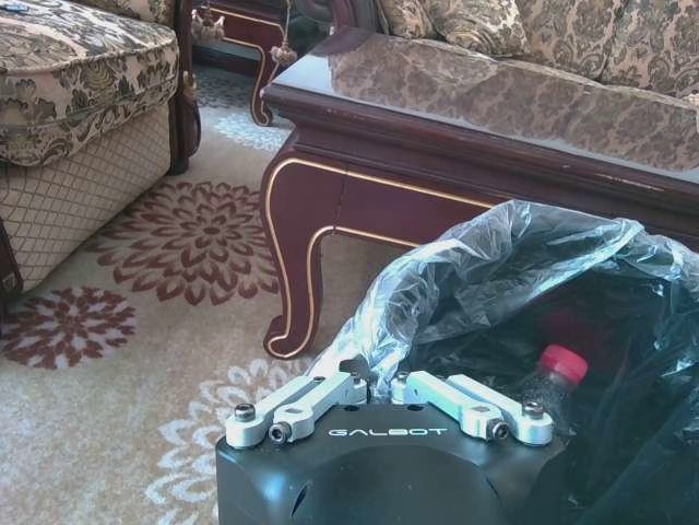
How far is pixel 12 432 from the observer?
2.035 feet

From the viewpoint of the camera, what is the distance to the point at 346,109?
53.1cm

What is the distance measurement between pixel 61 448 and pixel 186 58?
96.0 centimetres

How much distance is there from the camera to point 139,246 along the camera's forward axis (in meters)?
1.02

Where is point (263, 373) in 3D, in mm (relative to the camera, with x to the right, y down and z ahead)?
(-162, 195, 798)

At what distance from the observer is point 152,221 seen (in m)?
1.12

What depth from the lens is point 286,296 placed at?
751mm

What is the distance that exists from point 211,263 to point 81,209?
0.29 m

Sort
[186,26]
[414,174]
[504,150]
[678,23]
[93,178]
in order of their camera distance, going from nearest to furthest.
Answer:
[504,150]
[414,174]
[93,178]
[186,26]
[678,23]

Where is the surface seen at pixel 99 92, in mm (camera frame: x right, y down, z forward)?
(-439, -308, 745)

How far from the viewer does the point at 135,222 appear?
1.10 meters

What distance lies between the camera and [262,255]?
109.5 centimetres

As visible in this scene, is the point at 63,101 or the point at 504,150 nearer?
the point at 504,150

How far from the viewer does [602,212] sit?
586 mm

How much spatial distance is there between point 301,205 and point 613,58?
2069 mm

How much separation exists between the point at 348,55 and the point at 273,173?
335 millimetres

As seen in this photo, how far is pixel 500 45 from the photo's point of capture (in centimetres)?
180.2

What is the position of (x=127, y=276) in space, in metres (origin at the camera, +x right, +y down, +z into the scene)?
(-0.488, 0.016, 0.933)

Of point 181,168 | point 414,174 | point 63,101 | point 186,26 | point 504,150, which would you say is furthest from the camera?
point 181,168

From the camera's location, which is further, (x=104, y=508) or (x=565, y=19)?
(x=565, y=19)

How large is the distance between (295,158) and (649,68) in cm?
214.7

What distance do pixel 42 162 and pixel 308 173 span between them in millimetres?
446

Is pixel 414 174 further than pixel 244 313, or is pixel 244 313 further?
pixel 244 313
